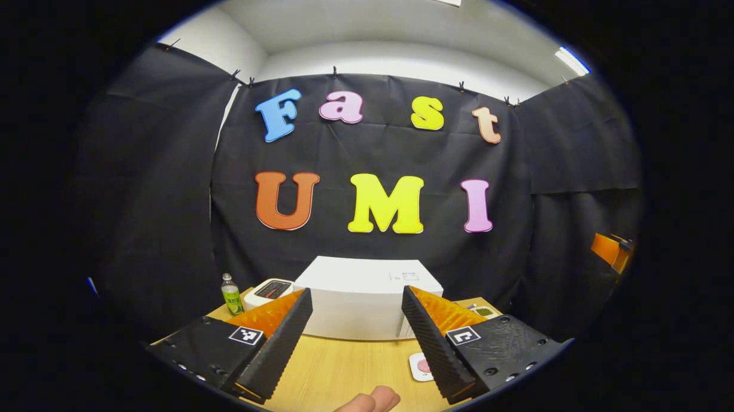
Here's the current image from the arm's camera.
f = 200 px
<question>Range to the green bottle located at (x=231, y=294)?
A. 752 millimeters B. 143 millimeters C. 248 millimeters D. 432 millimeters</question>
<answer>D</answer>
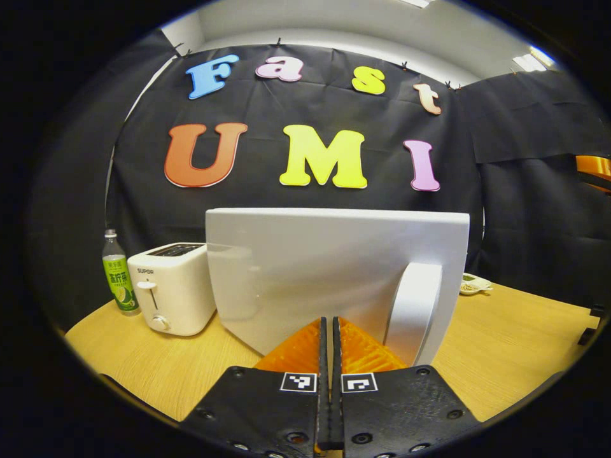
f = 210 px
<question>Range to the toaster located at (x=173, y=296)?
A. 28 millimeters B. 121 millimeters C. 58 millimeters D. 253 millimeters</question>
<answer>D</answer>
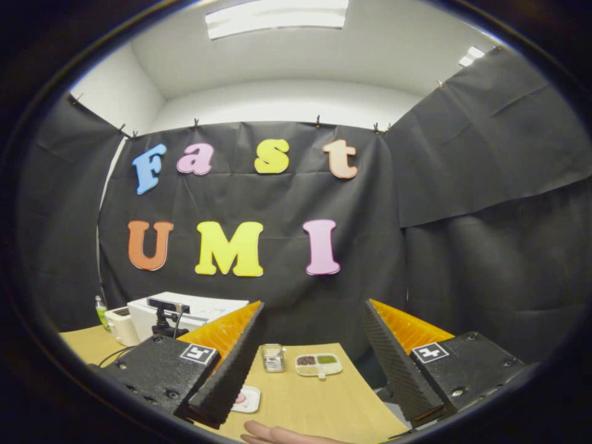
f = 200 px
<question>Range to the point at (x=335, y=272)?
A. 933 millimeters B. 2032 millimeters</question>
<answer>A</answer>
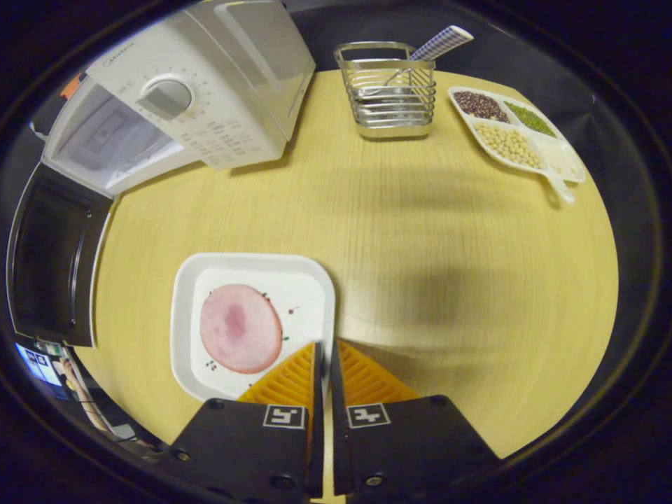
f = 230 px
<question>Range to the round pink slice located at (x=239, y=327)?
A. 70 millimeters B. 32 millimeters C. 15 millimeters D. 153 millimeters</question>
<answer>D</answer>
